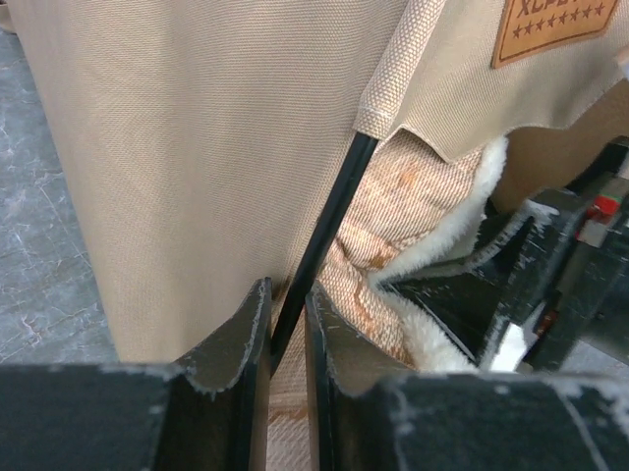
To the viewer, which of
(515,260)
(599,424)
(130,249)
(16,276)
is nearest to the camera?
(599,424)

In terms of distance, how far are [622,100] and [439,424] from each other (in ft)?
0.971

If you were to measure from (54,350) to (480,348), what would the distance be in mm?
284

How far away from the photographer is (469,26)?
144 mm

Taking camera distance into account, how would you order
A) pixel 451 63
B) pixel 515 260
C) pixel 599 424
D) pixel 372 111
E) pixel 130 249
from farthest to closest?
pixel 130 249
pixel 515 260
pixel 451 63
pixel 372 111
pixel 599 424

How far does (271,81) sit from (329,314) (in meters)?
0.083

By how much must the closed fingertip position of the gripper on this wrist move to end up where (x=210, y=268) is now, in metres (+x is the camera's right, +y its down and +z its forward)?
(-0.036, -0.005, 0.034)

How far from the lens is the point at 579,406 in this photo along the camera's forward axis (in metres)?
0.033

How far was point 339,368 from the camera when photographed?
7.6cm

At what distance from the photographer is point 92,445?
0.029m

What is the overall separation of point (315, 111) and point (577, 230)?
0.107 meters

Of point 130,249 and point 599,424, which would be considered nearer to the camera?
point 599,424

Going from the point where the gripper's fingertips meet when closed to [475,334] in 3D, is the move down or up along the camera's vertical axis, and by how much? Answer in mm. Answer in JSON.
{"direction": "down", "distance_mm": 26}

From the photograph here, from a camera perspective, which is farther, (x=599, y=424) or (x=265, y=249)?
(x=265, y=249)

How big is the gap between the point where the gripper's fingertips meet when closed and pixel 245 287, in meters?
0.025

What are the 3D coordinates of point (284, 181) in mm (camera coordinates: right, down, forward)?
(-11, -19, 146)

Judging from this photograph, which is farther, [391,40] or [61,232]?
[61,232]

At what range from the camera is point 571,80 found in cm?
20.0

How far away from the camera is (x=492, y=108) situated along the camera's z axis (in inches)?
6.86

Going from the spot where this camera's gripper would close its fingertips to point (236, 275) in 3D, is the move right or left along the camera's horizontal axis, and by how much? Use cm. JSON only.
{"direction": "left", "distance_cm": 2.3}

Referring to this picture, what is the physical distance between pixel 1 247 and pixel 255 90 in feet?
0.897

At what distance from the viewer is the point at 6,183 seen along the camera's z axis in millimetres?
323

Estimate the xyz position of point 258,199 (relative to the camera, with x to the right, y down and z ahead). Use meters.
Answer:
(-0.021, -0.013, 0.156)

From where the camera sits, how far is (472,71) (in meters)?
0.159

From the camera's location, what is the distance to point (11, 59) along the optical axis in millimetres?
356

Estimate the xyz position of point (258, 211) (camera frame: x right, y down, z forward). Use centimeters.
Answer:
(-2.1, -0.9, 15.7)

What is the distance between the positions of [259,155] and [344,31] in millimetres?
50
